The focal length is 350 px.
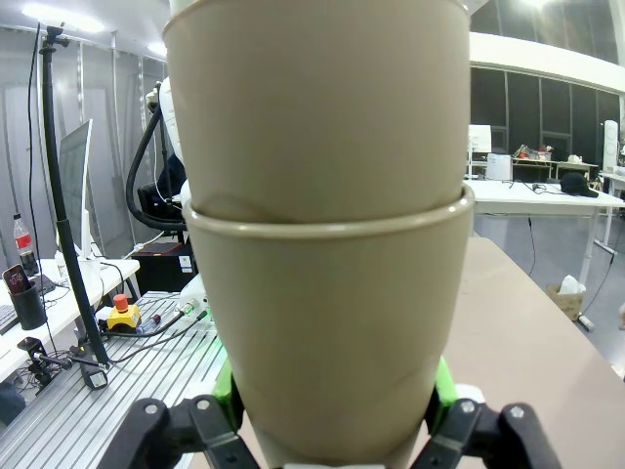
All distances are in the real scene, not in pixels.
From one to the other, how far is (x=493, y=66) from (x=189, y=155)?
6989mm

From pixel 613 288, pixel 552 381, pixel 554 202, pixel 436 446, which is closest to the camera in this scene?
pixel 436 446

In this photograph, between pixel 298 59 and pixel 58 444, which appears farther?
pixel 58 444

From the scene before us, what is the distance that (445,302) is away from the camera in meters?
0.078

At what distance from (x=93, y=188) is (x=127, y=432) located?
12.294 ft

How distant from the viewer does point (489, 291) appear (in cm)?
68.1

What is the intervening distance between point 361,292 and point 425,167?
2.7 centimetres

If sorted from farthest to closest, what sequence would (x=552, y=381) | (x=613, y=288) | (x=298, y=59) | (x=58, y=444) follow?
(x=613, y=288), (x=58, y=444), (x=552, y=381), (x=298, y=59)

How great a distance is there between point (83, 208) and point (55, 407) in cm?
49.6

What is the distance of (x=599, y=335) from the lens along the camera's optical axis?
1757 millimetres

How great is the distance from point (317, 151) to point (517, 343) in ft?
1.914

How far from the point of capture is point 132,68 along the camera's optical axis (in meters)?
3.454

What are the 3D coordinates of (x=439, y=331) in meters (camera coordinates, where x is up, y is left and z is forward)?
(-0.021, -0.032, 0.082)

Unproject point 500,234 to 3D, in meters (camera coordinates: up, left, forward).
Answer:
(0.154, -2.382, 3.986)

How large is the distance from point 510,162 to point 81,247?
5079 millimetres

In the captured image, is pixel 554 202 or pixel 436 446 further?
pixel 554 202

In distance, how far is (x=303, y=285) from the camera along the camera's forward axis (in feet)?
0.217

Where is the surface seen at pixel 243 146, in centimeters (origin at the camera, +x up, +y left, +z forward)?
(1.8, 1.2, 6.0)

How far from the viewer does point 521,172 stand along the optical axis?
5426 millimetres

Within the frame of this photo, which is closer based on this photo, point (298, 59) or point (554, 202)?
point (298, 59)

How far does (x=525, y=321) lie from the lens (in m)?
0.553

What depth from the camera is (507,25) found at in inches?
182.60

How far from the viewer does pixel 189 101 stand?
0.062 m
